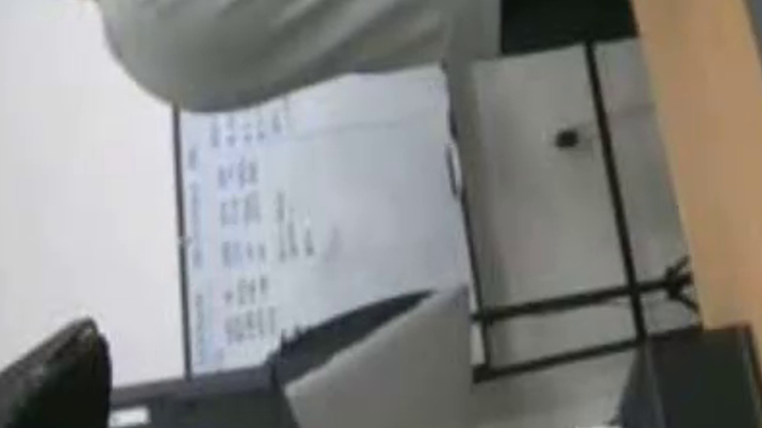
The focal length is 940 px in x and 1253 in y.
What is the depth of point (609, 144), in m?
3.57
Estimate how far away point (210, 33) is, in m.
1.49
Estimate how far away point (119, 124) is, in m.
3.41
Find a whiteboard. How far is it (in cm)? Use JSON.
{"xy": [320, 194], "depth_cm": 321.0}
